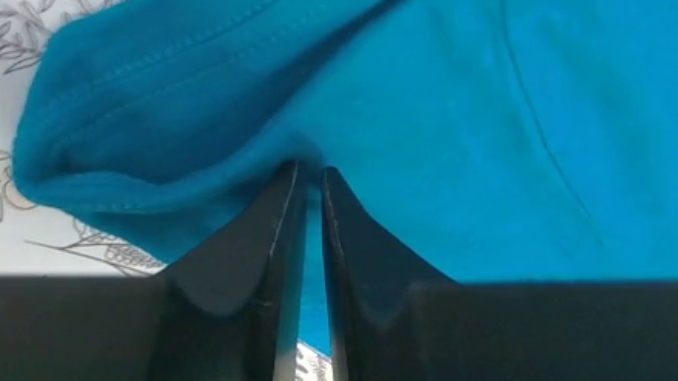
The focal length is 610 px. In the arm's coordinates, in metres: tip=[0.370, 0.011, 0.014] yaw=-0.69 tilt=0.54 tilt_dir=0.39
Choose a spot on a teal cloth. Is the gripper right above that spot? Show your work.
Teal cloth: at (532, 14)
Spot straight below the gripper: (307, 179)
Offset right in the image ≈ 0.055 m
Offset up in the image ≈ 0.039 m
Image right, in the arm's axes = (cos(yaw), sin(yaw)) = (cos(-0.69), sin(-0.69)) = (0.771, -0.637)
Image up, in the arm's axes = (-sin(yaw), cos(yaw)) = (0.637, 0.771)
Move = offset right × image right + offset up × image up = 0.055 × (0.771, -0.637) + 0.039 × (0.637, 0.771) = (0.067, -0.005) m
Target = tip + move = (0.370, 0.011) + (0.067, -0.005) = (0.437, 0.006) m
Distance to move = √(0.067² + (-0.005)²) = 0.067 m
Lined up (within 0.02 m)? 0.067 ≥ 0.02, so no
